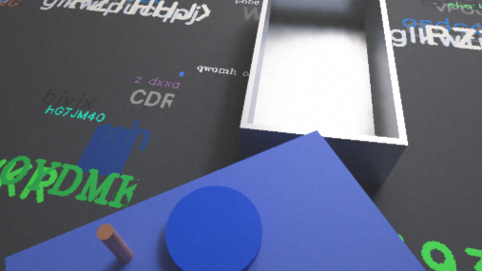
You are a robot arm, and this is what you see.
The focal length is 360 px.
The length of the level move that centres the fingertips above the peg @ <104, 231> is 6.1 centimeters.
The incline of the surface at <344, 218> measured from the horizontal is 0°.
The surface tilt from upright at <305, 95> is 90°.
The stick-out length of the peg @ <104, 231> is 3.0 centimeters.
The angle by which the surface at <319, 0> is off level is 90°.
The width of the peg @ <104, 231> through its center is 0.6 centimeters.
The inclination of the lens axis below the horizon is 54°.
